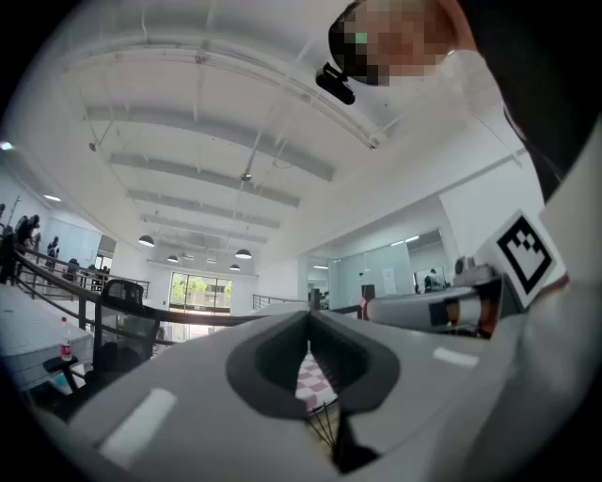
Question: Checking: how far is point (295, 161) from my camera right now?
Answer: approximately 2531 mm

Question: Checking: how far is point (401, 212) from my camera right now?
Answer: approximately 1826 mm

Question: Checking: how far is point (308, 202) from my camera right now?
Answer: approximately 3739 mm

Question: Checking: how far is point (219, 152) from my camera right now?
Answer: approximately 2393 mm

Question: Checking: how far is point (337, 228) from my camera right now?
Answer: approximately 2772 mm

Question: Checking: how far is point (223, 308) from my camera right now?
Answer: approximately 6127 mm

